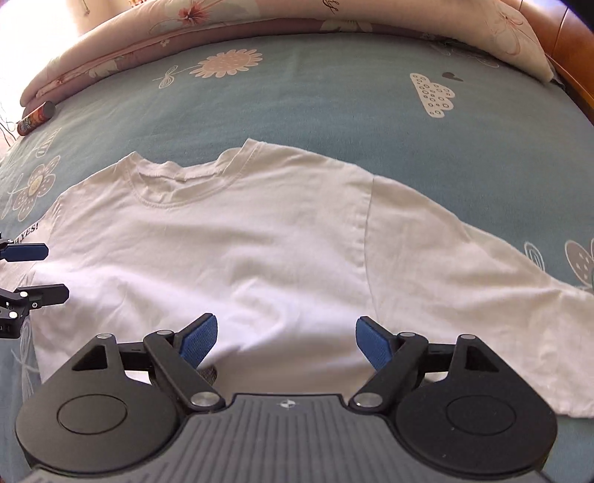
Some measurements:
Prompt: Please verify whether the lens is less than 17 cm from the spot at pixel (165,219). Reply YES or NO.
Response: NO

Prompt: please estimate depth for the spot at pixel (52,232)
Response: 29.6 cm

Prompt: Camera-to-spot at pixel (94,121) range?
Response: 44.2 cm

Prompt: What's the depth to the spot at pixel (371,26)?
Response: 46.1 cm

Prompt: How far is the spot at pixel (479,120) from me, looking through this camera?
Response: 28.8 cm

